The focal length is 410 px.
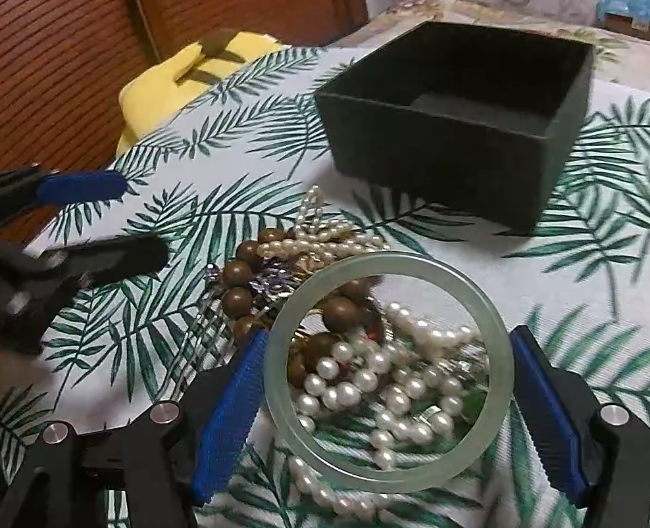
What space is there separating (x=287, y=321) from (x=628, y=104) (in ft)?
0.94

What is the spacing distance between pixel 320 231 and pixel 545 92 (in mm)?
178

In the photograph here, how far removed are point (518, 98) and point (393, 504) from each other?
25.5 cm

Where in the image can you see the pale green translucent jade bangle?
[389,373]

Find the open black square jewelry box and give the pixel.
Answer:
[458,116]

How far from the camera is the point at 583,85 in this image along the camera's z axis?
171mm

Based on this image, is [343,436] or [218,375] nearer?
[218,375]

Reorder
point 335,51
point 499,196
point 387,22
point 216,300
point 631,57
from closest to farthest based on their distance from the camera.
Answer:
point 499,196
point 216,300
point 335,51
point 631,57
point 387,22

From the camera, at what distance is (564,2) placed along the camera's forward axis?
1.40 meters

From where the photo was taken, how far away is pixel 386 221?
21.2 cm

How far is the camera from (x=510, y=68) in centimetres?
23.0

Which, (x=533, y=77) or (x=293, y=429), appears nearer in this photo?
(x=293, y=429)

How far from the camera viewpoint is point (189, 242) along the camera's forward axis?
24.6cm

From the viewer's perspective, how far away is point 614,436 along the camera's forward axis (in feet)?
0.20

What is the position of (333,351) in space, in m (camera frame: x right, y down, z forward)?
(0.003, 0.031, 0.141)

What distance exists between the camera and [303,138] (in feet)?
0.95

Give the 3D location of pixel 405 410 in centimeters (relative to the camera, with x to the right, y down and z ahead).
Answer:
(2.7, 5.3, 13.7)

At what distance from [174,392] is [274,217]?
0.380ft

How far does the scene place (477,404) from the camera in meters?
0.13
